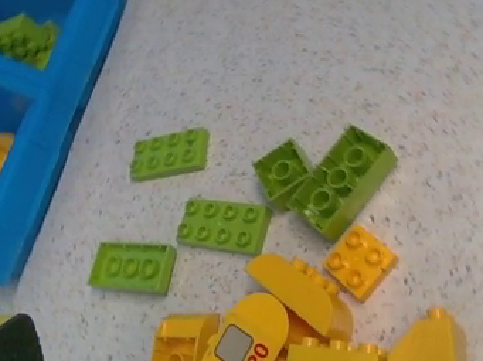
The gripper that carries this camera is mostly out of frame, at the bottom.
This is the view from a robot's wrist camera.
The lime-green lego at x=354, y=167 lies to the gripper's right.
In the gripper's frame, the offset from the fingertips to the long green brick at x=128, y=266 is 0.122 m left, 0.175 m down and 0.231 m forward.
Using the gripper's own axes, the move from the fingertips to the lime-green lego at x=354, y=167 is 0.029 m right, 0.086 m down and 0.216 m forward.
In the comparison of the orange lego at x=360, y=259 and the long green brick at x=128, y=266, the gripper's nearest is the orange lego.
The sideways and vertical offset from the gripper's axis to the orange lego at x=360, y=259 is 0.031 m right and 0.124 m down.
